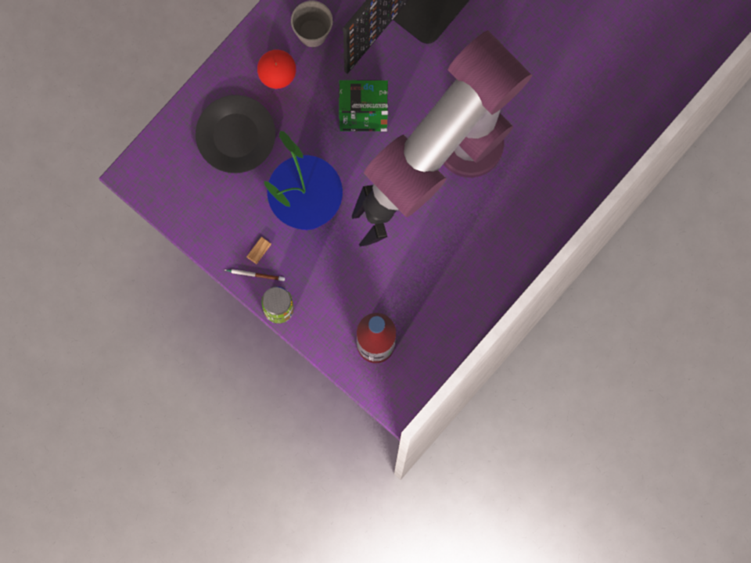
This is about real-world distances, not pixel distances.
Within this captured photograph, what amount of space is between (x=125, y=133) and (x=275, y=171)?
1.017 m

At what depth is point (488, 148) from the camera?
4650mm

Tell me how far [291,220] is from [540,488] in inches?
45.34

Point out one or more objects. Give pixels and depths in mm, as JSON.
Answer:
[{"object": "pen", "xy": [256, 274], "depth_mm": 4814}, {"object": "bottle", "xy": [375, 338], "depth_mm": 4569}]

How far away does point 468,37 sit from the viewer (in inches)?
192.94

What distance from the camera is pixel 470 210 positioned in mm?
4845

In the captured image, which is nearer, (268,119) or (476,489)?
(268,119)

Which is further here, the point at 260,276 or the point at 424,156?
the point at 260,276

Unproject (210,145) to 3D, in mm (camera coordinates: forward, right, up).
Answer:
(4854, -334, 277)

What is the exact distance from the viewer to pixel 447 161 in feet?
15.829

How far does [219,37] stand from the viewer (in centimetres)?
568.3

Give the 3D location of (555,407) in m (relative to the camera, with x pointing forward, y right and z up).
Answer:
(5.551, 0.417, -0.293)

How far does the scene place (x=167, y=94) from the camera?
5.661 meters

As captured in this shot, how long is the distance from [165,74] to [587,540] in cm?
147.7

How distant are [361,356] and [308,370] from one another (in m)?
0.777

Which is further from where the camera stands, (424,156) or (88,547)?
(88,547)

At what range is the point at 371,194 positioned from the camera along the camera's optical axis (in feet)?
14.646

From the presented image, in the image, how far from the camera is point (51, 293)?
558.6 centimetres
